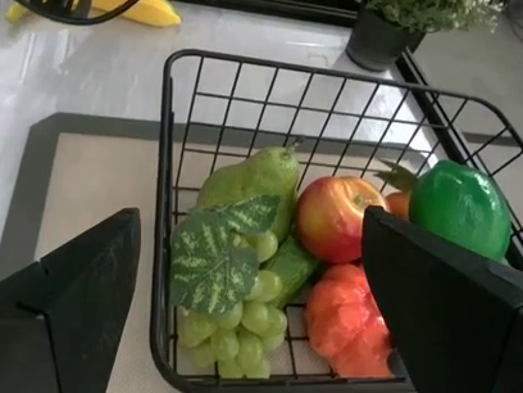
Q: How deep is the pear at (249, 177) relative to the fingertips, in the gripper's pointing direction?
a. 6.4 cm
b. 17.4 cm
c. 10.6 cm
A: b
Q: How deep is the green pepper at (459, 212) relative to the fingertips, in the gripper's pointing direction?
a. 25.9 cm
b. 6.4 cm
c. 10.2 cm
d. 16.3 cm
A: d
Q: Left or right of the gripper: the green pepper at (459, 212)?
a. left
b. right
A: b
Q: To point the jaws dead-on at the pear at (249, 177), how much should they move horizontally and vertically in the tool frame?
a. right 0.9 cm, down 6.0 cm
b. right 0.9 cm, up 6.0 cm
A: a
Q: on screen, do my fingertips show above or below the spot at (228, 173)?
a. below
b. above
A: a
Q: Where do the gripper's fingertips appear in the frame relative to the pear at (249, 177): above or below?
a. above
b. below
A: b
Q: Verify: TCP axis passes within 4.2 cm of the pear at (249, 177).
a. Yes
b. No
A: b
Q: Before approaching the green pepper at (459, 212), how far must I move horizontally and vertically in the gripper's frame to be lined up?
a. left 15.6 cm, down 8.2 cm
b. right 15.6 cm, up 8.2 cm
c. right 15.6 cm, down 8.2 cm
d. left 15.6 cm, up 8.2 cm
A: c
